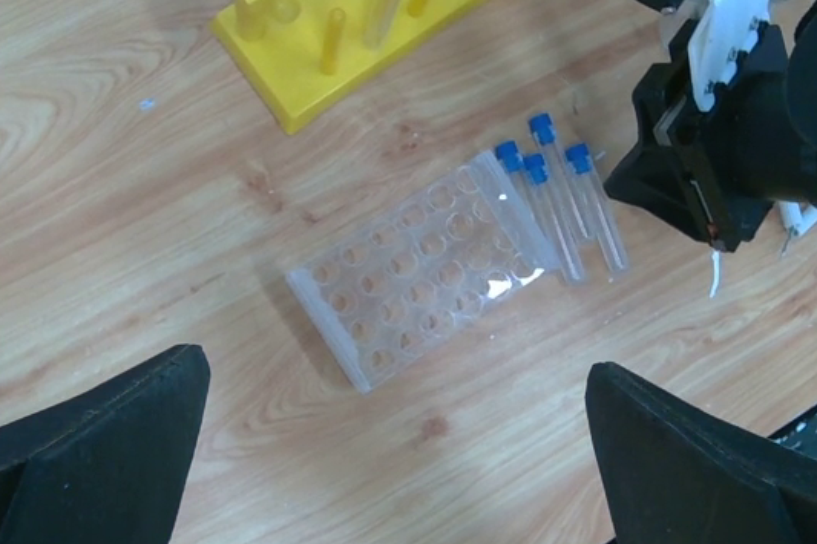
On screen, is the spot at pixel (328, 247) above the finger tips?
Yes.
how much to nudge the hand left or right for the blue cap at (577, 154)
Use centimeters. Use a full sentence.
The lateral shift required before the jaws line up with the blue cap at (577, 154) is 10.7 centimetres to the right.
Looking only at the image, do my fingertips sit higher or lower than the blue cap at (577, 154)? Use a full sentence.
The fingertips are lower in the image.
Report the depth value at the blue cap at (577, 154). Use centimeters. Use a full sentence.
In camera coordinates, the blue cap at (577, 154) has a depth of 40.5 centimetres.
